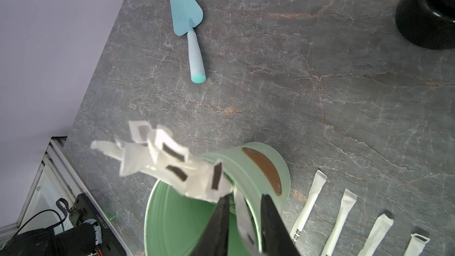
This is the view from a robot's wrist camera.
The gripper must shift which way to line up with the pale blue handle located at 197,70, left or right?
left
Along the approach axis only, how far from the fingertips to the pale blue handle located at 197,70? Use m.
0.231 metres
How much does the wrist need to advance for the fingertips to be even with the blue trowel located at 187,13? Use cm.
32.1 centimetres
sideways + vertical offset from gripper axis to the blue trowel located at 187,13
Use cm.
left by 11.5 centimetres, up by 9.6 centimetres
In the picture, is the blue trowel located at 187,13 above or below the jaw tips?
above
